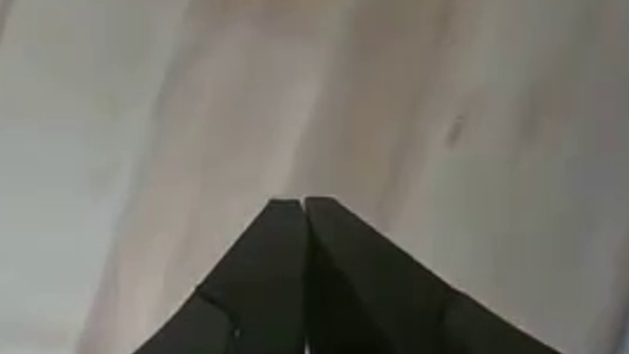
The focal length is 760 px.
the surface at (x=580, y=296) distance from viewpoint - 11.5 in
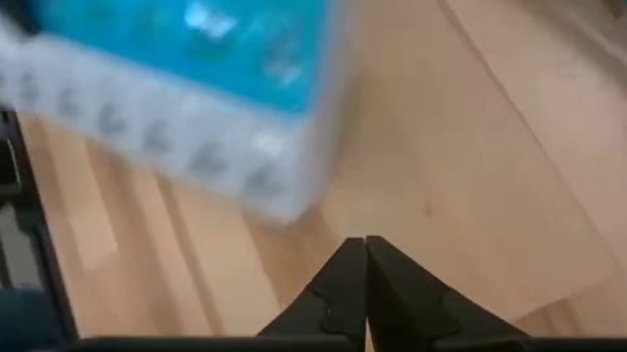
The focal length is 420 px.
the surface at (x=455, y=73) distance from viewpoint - 6.7 in
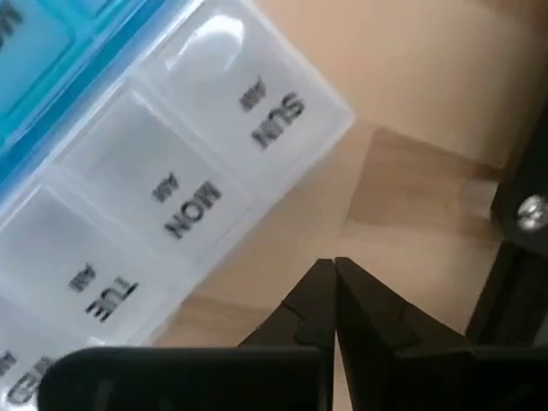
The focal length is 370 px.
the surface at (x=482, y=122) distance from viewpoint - 4.5 in
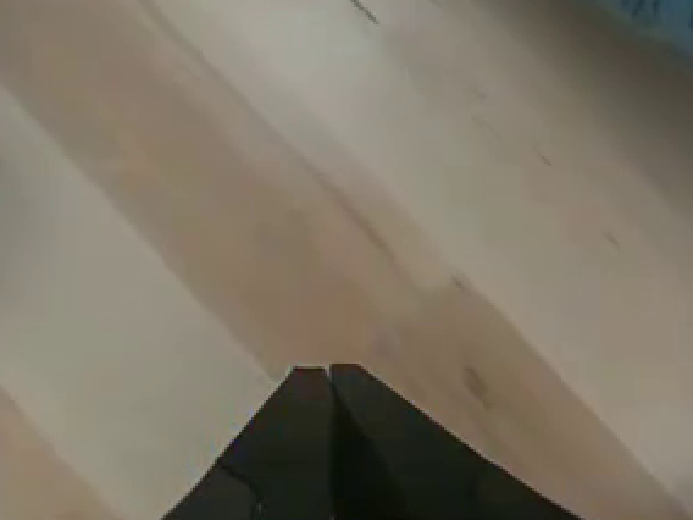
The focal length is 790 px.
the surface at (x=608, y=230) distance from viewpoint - 6.8 in
